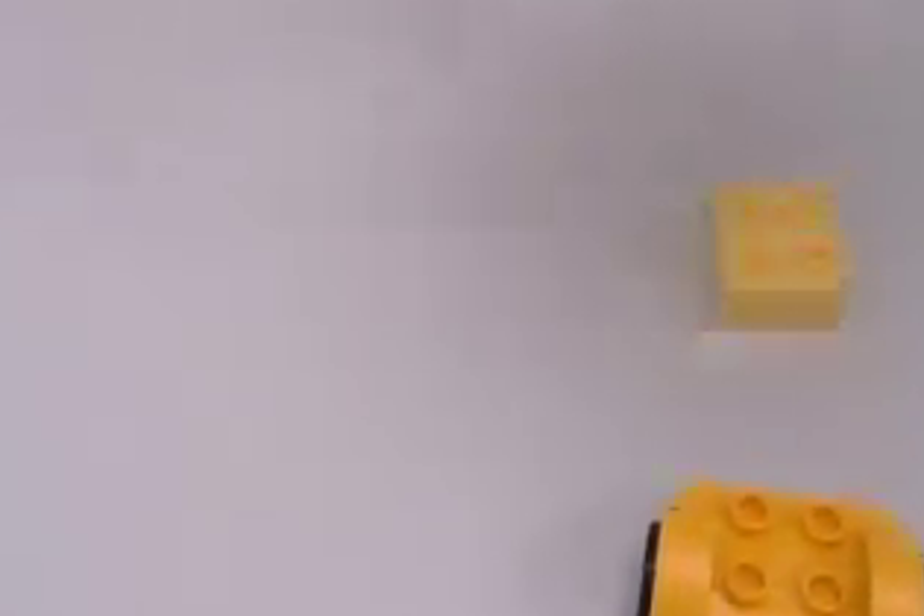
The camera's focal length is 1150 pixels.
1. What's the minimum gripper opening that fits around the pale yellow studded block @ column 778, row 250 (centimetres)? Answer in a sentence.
The pale yellow studded block @ column 778, row 250 measures 3.4 centimetres across.
